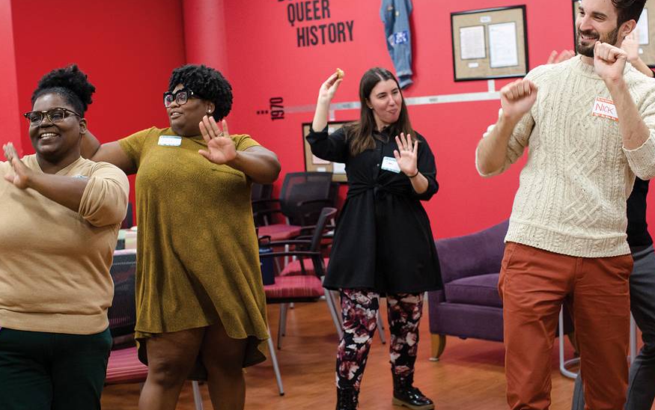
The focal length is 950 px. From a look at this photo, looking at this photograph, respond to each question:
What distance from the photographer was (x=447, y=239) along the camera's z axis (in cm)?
594

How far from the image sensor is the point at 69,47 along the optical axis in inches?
337

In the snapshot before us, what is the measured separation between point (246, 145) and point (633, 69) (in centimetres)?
150

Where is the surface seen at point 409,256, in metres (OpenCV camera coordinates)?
(0.38, 0.24, 4.44)

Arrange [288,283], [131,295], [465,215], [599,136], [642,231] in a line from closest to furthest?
1. [599,136]
2. [642,231]
3. [131,295]
4. [288,283]
5. [465,215]

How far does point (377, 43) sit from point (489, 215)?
5.92 feet

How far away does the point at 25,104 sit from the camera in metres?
8.14

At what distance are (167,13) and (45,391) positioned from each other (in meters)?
7.12

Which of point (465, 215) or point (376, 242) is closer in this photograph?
point (376, 242)

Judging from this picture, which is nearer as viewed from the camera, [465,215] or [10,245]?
[10,245]

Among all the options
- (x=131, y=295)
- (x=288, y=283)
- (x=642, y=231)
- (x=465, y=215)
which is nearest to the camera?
(x=642, y=231)

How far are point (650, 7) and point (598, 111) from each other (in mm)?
4247

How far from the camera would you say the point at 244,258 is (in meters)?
3.70

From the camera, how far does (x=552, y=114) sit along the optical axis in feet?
8.93

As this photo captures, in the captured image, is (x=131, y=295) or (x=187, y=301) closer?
(x=187, y=301)

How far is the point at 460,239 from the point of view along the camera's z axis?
5973 millimetres

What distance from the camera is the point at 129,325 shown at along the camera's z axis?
14.3 ft

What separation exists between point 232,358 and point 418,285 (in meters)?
1.05

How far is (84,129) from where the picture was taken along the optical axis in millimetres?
3122

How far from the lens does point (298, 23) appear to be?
28.7 ft

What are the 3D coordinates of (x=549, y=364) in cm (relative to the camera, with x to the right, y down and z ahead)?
(63, 45, 267)

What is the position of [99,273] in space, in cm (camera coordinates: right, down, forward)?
(-69, 21, 290)

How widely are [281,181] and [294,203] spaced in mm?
949
